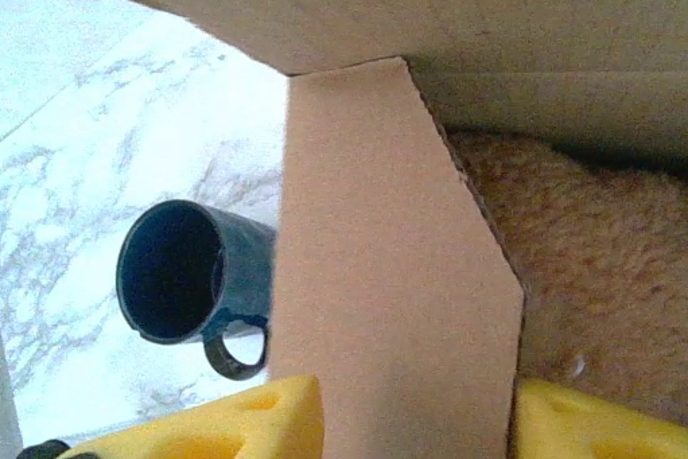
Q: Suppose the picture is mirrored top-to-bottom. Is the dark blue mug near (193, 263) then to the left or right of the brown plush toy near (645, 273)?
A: Left.
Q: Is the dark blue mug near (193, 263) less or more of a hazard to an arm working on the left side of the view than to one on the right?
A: More.
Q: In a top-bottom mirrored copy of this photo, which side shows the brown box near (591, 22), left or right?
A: Right.
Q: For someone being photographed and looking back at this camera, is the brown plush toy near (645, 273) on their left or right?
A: Left.
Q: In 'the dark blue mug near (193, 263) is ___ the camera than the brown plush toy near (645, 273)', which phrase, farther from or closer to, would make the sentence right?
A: Farther from.
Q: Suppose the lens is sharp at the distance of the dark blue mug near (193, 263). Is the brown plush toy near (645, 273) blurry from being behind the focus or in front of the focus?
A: In front of the focus.
